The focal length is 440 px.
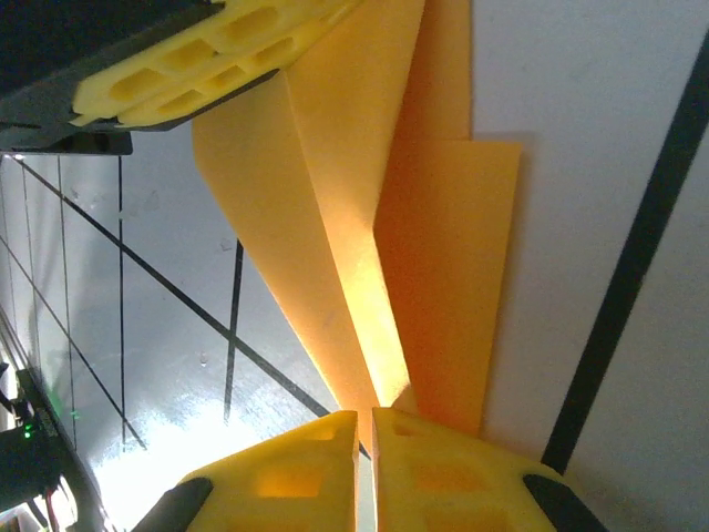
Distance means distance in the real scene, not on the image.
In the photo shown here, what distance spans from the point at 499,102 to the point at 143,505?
0.877ft

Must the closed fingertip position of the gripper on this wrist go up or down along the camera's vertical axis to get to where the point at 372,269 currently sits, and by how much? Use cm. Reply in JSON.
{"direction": "up", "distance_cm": 3.5}

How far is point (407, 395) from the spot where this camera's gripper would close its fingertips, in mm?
12

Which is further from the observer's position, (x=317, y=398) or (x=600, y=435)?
(x=317, y=398)

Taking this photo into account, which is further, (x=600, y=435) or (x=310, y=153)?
(x=310, y=153)

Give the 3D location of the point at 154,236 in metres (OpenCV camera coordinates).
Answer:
(-0.082, -0.014, 0.179)

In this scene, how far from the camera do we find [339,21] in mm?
89

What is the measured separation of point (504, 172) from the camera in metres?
0.074

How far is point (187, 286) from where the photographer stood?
16.4 centimetres

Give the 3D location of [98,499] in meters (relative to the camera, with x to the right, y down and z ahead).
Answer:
(-0.183, 0.164, 0.310)

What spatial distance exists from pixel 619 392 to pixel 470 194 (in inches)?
1.57

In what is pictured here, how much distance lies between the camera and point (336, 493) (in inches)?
2.36

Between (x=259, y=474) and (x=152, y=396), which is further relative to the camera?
(x=152, y=396)

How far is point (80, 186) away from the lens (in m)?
0.240

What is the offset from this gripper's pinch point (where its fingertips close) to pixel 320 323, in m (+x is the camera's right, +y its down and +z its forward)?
(-0.011, -0.021, 0.019)

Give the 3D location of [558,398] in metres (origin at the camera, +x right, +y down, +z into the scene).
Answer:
(0.034, 0.021, 0.073)

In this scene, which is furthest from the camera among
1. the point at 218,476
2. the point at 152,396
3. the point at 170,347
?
the point at 152,396

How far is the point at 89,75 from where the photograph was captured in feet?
0.210

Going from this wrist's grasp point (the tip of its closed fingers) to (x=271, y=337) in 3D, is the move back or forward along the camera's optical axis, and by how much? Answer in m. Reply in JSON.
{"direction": "forward", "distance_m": 0.037}

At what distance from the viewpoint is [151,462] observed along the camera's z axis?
220mm

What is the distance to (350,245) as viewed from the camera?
0.100 metres

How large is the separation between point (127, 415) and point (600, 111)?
0.255m

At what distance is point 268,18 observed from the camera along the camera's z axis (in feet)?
0.244

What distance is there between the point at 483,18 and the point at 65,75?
0.065m

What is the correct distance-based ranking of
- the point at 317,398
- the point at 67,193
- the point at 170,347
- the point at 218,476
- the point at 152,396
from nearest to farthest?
the point at 218,476, the point at 317,398, the point at 170,347, the point at 152,396, the point at 67,193
